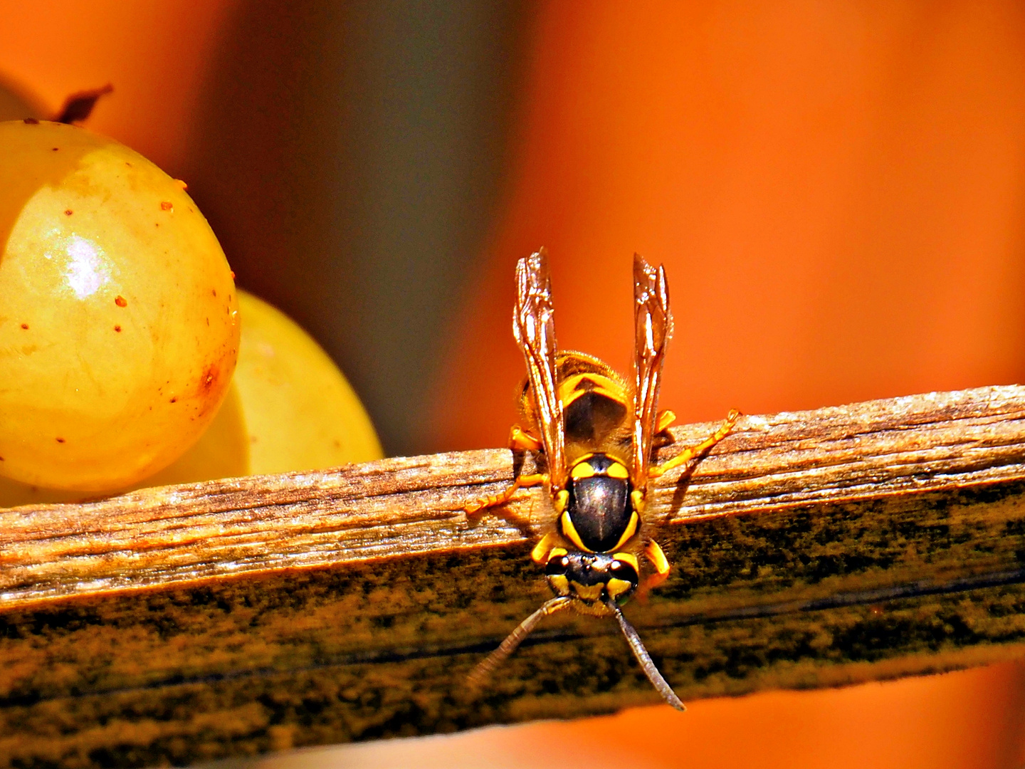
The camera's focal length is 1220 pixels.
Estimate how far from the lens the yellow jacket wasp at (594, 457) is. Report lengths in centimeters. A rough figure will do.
5 cm.
